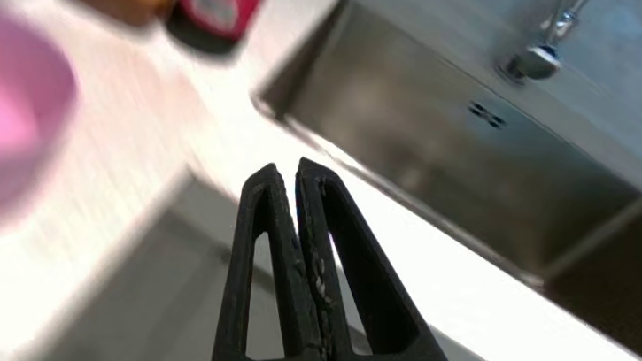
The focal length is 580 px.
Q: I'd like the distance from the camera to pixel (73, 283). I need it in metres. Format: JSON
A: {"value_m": 0.251}
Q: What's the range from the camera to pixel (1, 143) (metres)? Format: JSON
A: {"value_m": 0.277}
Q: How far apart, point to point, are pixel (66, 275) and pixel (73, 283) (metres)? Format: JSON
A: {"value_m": 0.005}
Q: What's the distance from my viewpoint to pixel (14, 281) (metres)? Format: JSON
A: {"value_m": 0.235}
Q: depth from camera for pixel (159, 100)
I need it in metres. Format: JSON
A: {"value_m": 0.379}
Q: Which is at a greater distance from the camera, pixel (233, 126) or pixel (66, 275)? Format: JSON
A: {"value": "pixel (233, 126)"}
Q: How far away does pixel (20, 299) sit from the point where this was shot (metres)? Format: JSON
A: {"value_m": 0.231}
